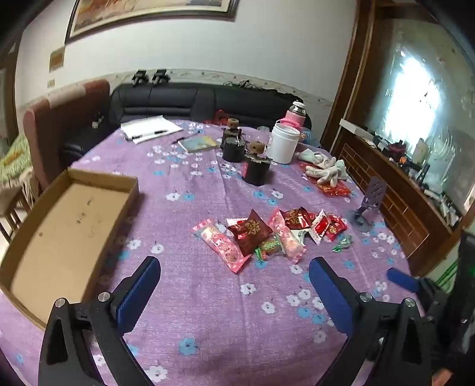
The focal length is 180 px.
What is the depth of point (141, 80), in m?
1.206
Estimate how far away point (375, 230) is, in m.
0.374
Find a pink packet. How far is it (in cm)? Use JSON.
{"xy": [221, 244], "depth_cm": 25.8}
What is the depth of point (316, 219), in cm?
33.1
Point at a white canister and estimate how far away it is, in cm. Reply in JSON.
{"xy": [284, 138], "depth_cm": 48.3}
